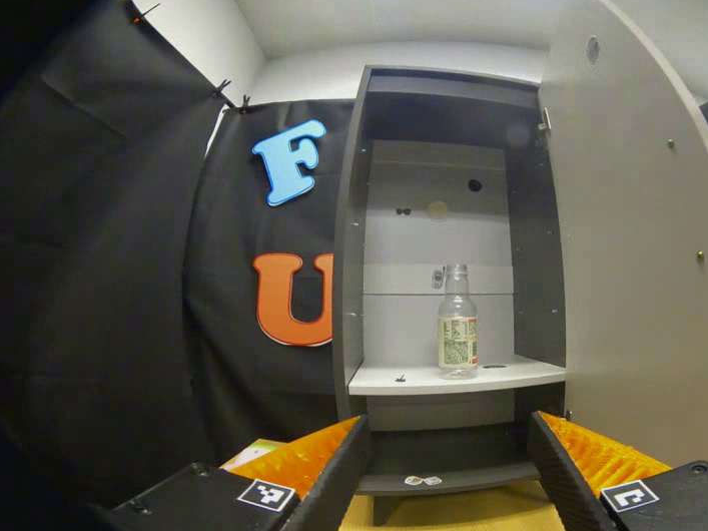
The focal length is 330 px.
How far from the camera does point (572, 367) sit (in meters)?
0.358

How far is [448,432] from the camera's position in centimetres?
58.3

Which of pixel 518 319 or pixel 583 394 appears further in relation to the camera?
pixel 518 319

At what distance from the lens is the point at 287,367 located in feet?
2.821

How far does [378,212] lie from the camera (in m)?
0.708

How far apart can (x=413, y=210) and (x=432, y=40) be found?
1583 millimetres

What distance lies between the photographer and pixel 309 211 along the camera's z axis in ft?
3.134

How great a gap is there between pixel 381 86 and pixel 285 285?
0.623 metres

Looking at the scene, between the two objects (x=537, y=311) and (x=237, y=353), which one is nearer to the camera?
(x=537, y=311)

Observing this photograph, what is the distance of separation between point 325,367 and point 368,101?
72.8cm

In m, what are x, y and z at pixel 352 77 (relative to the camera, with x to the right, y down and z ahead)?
(-0.096, -1.129, 1.464)

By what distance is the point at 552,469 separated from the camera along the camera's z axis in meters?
0.086

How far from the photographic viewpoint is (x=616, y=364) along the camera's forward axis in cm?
26.0

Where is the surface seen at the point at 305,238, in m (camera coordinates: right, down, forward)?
(-0.143, -0.086, 0.930)

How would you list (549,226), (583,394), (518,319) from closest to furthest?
(583,394) < (549,226) < (518,319)

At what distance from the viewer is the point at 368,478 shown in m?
0.424

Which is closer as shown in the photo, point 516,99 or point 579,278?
point 579,278

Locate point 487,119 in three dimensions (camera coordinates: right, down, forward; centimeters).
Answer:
(24.9, -34.8, 55.7)

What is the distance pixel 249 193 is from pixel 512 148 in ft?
2.577

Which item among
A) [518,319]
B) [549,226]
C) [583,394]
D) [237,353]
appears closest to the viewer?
[583,394]

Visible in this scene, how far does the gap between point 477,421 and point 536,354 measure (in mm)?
238

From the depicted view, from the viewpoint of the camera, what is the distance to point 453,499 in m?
0.468

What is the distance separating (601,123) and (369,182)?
51.1 cm
